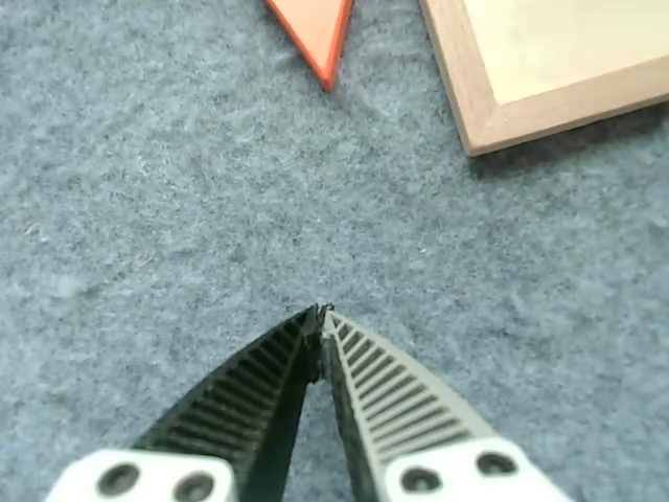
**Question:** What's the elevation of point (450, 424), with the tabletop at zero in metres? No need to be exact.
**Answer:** 0.04 meters

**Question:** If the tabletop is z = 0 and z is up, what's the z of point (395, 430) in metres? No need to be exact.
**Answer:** 0.04 meters

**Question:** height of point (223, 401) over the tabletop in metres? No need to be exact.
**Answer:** 0.04 meters

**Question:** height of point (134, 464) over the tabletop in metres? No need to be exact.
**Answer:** 0.06 meters

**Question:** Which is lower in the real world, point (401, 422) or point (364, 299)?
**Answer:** point (364, 299)

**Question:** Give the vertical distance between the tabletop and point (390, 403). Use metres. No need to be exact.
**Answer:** 0.04 meters

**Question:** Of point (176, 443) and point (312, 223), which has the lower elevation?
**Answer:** point (312, 223)

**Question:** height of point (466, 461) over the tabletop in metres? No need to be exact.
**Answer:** 0.05 meters

